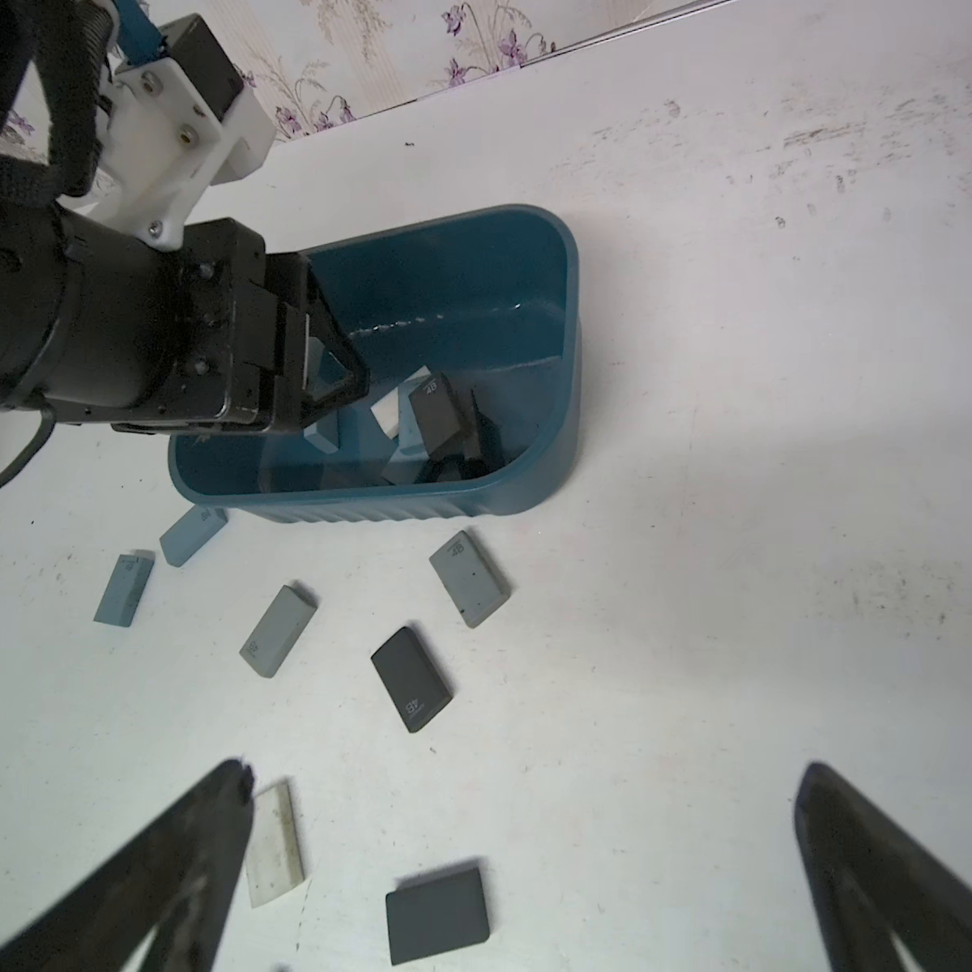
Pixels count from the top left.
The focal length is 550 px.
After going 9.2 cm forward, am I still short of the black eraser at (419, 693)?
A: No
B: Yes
B
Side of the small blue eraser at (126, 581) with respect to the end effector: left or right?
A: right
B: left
B
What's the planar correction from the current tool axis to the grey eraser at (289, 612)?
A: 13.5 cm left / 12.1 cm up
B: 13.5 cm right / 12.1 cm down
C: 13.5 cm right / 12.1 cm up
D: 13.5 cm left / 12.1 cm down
D
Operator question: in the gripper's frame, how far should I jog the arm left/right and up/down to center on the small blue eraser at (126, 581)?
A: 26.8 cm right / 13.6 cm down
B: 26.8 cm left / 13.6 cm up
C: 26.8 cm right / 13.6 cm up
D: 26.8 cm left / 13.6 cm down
D
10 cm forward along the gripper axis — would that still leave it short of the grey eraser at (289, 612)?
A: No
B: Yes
B
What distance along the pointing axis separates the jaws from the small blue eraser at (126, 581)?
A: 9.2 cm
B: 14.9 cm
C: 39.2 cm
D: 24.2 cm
D
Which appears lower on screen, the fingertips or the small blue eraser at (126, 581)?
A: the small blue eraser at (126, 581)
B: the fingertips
B
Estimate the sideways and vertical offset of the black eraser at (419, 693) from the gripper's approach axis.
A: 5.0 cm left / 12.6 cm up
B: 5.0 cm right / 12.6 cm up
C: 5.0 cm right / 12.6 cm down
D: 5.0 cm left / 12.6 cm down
D
